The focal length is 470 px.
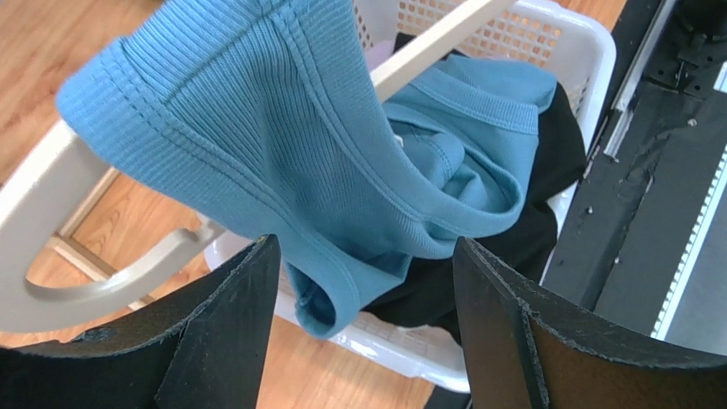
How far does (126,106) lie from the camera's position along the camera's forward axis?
100 millimetres

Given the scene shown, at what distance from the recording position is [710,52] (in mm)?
502

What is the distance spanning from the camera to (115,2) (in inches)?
23.21

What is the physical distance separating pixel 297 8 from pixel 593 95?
0.371m

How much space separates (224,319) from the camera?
0.091 meters

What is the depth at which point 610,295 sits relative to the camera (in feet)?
1.483

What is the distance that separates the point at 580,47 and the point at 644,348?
1.420 feet

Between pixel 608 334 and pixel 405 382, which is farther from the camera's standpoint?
pixel 405 382

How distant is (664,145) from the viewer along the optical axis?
0.487 metres

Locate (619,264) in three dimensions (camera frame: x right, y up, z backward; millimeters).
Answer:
(254, -60, -459)

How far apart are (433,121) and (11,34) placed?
22.81 inches

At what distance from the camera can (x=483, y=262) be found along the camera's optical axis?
4.59 inches

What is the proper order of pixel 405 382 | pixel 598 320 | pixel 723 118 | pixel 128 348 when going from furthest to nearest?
pixel 723 118 → pixel 405 382 → pixel 598 320 → pixel 128 348

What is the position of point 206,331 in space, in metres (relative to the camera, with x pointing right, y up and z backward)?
(-0.027, -0.022, -0.082)

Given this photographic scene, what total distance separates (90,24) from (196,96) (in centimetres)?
60.3

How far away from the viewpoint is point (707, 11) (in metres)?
0.479

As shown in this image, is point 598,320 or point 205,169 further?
point 205,169

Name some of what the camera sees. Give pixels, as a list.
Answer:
- cream wooden hanger [485, 8]
